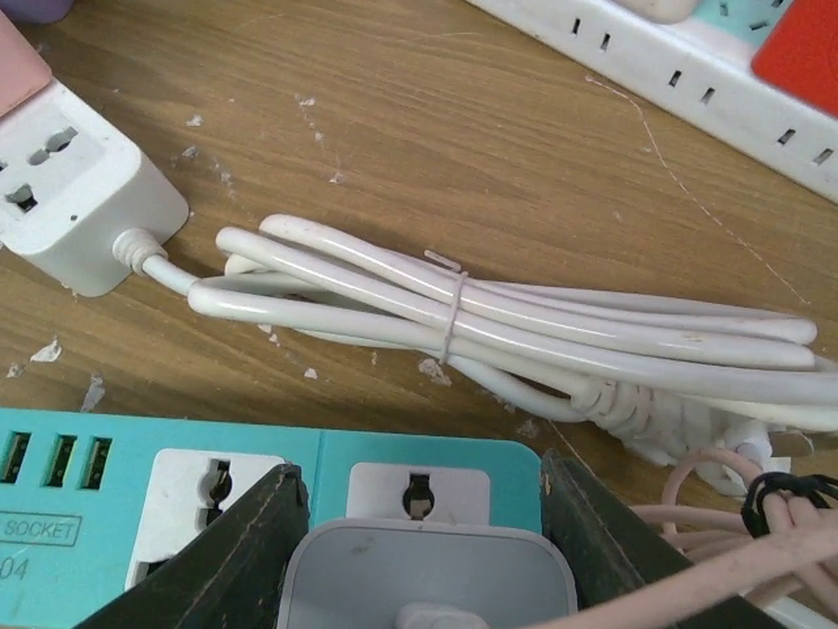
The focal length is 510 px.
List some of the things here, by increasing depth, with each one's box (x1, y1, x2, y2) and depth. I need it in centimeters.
- white coiled power cable: [114, 215, 838, 469]; 12.1 cm
- teal power strip: [0, 409, 541, 629]; 12.5 cm
- white power strip: [0, 80, 189, 296]; 15.7 cm
- white power strip: [467, 0, 838, 202]; 17.3 cm

